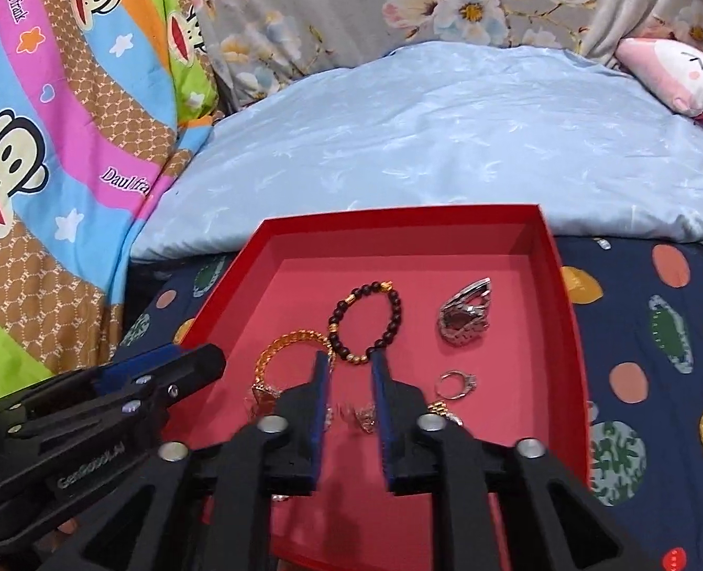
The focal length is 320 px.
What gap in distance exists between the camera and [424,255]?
270 mm

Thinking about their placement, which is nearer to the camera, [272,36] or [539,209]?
[539,209]

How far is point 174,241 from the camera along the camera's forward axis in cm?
35.2

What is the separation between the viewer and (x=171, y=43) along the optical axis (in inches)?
23.79

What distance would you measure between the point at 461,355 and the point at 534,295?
74 mm

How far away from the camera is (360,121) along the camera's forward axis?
1.571 feet

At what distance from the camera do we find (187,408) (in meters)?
0.20

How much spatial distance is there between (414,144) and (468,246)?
182 mm

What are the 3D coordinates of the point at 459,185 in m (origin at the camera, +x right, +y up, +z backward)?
(0.101, 0.093, -0.283)

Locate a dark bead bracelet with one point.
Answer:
(368,320)

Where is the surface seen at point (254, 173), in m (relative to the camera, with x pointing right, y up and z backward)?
(-0.135, 0.156, -0.421)

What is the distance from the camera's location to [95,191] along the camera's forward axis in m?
0.41

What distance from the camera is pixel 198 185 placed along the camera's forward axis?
452 millimetres

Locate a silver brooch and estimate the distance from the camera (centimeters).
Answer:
(466, 320), 19.7 centimeters

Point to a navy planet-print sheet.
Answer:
(662, 349)

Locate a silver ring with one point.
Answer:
[456,383]

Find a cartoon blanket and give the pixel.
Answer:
[34, 140]

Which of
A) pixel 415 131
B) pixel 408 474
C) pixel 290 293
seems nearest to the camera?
pixel 408 474

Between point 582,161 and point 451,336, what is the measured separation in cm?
26.4

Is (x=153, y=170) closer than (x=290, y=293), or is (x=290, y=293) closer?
(x=290, y=293)

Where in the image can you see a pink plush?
(689,77)

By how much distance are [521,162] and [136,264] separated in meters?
0.51

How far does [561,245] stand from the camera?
23.1 cm
